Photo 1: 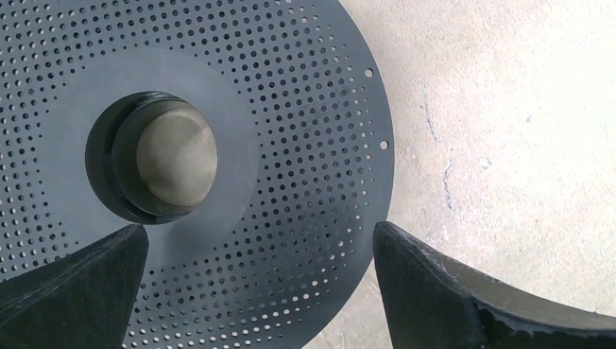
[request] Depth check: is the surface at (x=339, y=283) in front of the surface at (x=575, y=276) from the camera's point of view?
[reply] yes
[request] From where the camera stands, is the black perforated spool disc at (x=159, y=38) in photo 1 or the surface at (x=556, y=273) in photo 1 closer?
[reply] the black perforated spool disc at (x=159, y=38) in photo 1
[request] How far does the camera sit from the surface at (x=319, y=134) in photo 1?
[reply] roughly 0.165m
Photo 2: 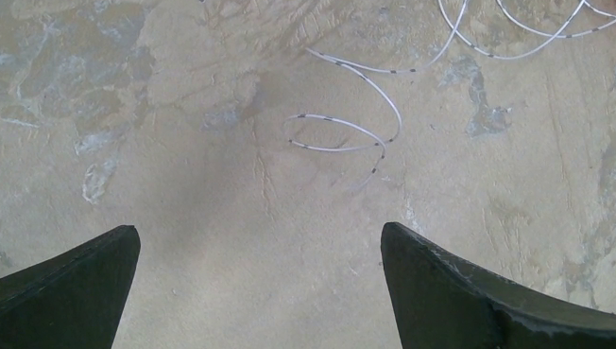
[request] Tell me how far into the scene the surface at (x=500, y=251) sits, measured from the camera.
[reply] roughly 0.279m
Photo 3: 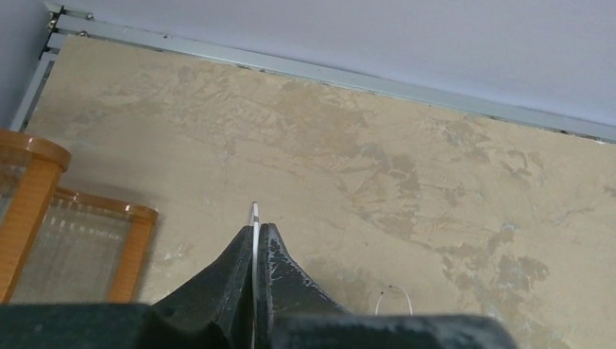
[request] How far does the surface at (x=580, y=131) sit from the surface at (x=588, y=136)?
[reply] roughly 0.012m
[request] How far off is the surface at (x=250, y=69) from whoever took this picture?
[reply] roughly 0.502m
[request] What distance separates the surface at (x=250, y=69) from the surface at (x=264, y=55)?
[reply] roughly 0.029m
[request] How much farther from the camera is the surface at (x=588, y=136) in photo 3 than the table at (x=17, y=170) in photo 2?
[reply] 0.352m
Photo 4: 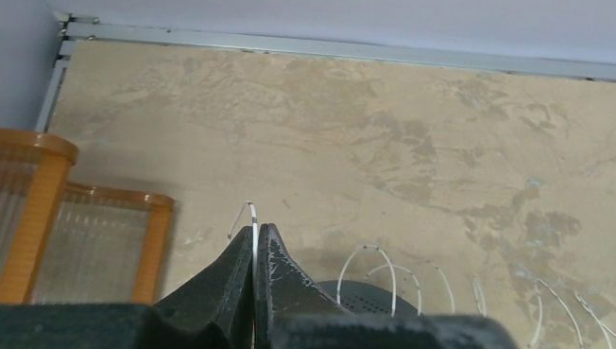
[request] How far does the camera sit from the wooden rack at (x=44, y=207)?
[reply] roughly 0.263m
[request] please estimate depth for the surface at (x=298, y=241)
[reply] roughly 0.428m
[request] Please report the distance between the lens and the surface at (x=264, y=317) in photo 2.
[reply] roughly 0.242m
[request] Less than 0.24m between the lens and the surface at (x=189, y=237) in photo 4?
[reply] no
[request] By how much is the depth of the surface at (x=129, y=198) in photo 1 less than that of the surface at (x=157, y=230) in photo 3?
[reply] 0.220m
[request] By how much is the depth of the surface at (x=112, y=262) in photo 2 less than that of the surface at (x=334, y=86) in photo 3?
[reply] 0.390m
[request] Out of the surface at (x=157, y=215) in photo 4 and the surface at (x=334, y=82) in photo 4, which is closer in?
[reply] the surface at (x=157, y=215) in photo 4
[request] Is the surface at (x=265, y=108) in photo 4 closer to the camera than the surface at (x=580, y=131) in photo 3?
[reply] yes
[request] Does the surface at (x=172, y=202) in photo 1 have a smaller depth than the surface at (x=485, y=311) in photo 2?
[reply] no
